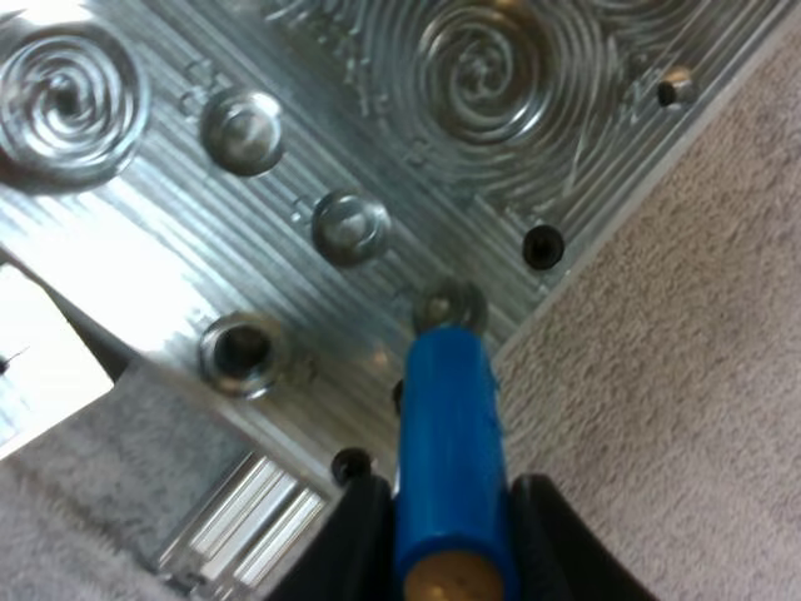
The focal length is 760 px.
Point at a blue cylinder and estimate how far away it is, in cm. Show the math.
Location: (452, 500)
Edge pixels: (399, 464), (503, 464)
Apparent span = 503 - 399 = 104 px
Actual span ~ 1.4 cm
Distance = focal length * actual span / apparent span = 760 * 1.4 / 104 = 10.2 cm
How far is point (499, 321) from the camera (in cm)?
18.0
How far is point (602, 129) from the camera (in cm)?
17.6
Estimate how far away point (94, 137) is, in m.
0.16
